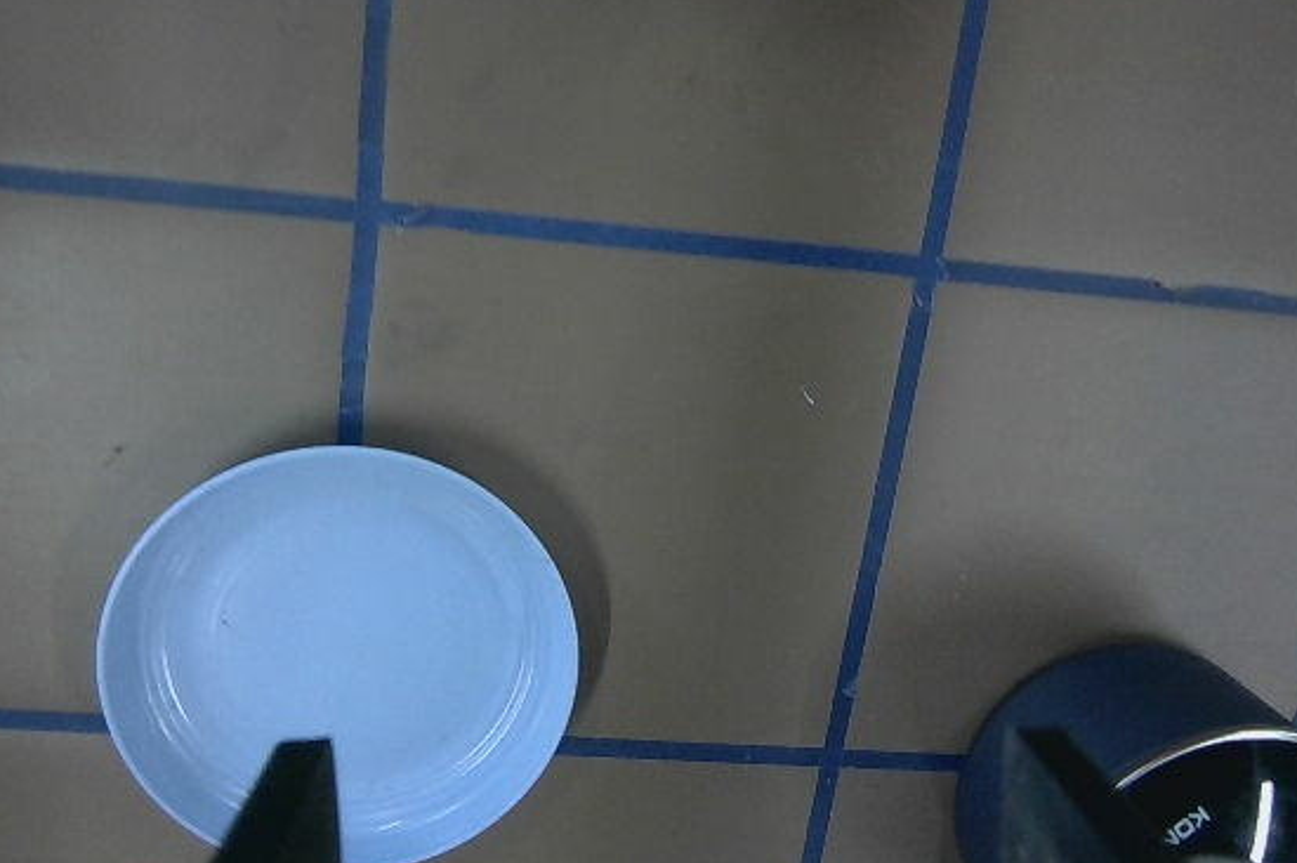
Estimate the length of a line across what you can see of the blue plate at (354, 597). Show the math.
Actual span ≈ 20.0 cm
Edges: (107, 605), (570, 704)
Span in the image = sqrt((570 - 107)^2 + (704 - 605)^2) = 473 px
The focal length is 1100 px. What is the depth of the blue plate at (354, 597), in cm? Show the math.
Depth = focal length * actual span / span in the image = 1100 * 20.0 / 473 = 46.5 cm
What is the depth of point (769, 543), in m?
0.497
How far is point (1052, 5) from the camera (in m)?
0.453
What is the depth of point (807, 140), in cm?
45.6
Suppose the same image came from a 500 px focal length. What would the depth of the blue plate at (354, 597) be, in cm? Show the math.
Depth = focal length * actual span / span in the image = 500 * 20.0 / 473 = 21.1 cm
